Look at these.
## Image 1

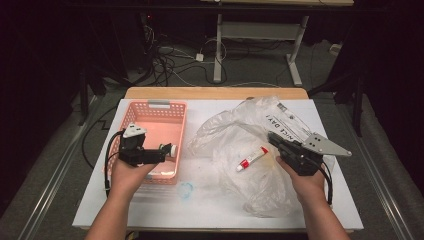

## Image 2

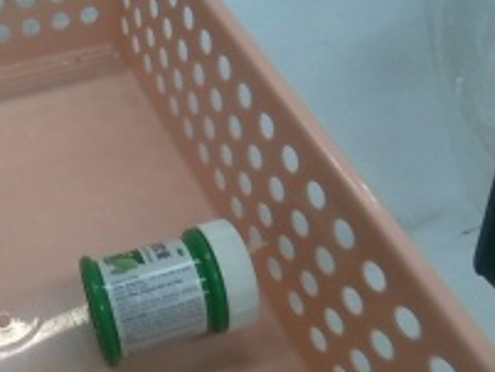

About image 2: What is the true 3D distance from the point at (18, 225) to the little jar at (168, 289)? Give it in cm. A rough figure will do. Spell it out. eight centimetres
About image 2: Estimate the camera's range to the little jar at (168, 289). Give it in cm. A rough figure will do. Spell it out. seventeen centimetres
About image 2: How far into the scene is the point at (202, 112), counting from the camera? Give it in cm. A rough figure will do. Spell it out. twenty-two centimetres
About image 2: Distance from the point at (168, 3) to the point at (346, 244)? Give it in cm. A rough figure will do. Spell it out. twelve centimetres
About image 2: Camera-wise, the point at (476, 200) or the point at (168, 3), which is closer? the point at (168, 3)
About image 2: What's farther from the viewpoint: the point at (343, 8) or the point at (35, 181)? the point at (343, 8)
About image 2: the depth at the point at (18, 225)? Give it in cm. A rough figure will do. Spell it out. twenty-one centimetres
